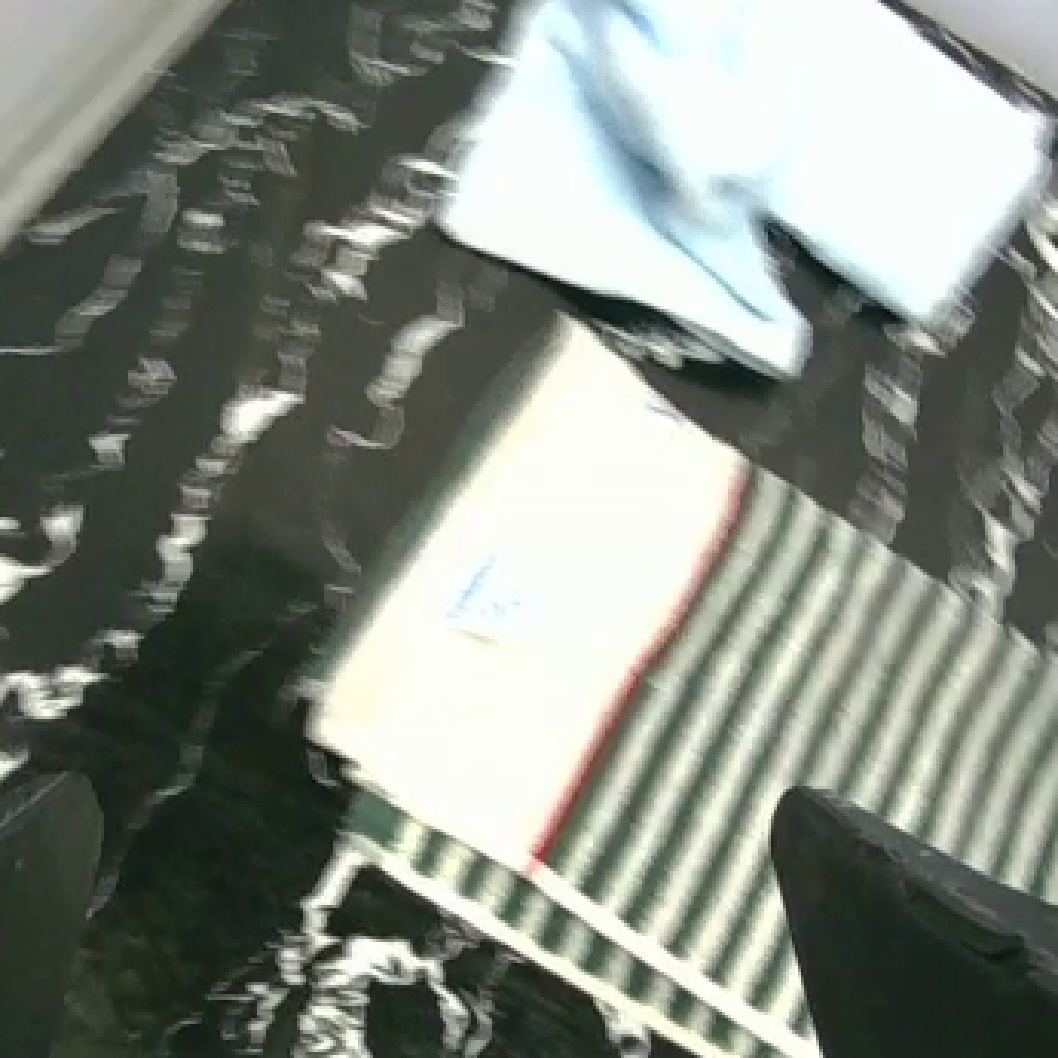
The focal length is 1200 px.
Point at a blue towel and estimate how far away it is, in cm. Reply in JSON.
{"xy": [701, 87], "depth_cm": 46.8}
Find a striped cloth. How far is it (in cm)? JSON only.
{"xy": [817, 665], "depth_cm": 44.7}
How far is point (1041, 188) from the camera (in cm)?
58.0
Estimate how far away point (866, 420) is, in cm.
50.0
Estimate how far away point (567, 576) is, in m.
0.421
